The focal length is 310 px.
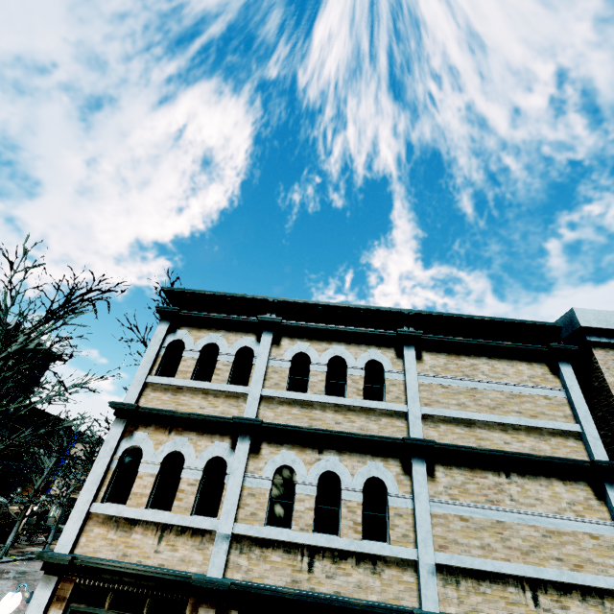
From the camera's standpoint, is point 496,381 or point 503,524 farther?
point 496,381

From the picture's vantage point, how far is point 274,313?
890 centimetres

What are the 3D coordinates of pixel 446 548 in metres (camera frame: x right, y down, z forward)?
(2.73, 4.72, 6.00)

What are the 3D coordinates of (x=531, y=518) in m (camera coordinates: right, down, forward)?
(4.57, 4.31, 6.26)

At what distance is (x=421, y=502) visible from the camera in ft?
20.7

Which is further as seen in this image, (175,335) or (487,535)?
(175,335)

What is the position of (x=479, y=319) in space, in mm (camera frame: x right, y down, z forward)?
(4834, 364, 8617)

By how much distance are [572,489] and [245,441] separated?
7.14m

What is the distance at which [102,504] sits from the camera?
637cm

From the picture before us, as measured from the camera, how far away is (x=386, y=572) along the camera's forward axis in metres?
5.80

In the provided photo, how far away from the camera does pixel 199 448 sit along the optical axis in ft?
23.1

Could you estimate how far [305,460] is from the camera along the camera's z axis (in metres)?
6.90

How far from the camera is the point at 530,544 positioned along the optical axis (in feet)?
19.8

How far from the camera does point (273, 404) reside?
300 inches

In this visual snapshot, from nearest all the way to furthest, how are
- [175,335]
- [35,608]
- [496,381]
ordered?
1. [35,608]
2. [496,381]
3. [175,335]

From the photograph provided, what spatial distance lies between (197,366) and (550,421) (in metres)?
8.90

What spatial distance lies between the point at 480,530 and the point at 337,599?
311 centimetres

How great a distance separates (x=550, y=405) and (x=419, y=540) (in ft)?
15.3

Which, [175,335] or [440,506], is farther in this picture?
[175,335]

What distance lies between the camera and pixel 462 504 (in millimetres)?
6387

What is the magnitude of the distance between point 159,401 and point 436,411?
6.83 meters

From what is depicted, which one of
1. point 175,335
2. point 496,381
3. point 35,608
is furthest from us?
point 175,335

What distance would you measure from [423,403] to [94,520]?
762cm
